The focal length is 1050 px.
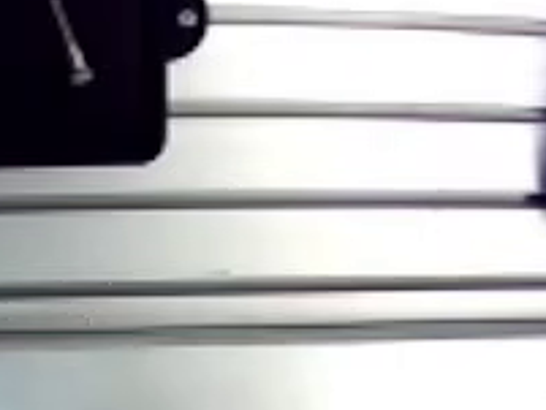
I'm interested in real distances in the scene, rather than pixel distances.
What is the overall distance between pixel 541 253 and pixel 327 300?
133mm

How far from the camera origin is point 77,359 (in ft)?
1.862

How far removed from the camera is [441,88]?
0.571 m

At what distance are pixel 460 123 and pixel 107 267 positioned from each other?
212mm

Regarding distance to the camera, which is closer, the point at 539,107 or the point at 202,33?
the point at 202,33

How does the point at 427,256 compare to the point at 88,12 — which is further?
the point at 427,256

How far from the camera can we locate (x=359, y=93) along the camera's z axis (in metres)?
0.563

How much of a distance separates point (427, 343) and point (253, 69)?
7.45 inches

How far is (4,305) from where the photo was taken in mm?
562

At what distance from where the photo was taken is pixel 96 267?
22.19 inches

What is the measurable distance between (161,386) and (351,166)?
0.163m

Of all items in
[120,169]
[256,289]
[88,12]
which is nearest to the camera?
[88,12]

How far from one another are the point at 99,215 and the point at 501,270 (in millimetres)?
236

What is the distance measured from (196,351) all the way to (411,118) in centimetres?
17.7

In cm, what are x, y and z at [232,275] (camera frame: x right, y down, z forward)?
(-2.3, 3.9, 57.9)

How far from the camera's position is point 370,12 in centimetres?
55.7

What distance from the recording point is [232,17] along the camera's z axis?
0.544 metres

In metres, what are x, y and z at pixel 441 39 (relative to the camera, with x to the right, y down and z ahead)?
(0.093, -0.091, 0.564)

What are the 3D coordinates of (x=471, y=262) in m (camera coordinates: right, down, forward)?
(0.116, 0.032, 0.603)

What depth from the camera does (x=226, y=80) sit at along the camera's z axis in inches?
21.59

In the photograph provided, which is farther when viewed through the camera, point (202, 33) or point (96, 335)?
point (96, 335)

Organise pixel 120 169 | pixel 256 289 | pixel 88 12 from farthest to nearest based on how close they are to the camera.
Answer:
1. pixel 256 289
2. pixel 120 169
3. pixel 88 12

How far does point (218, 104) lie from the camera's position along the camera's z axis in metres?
0.555
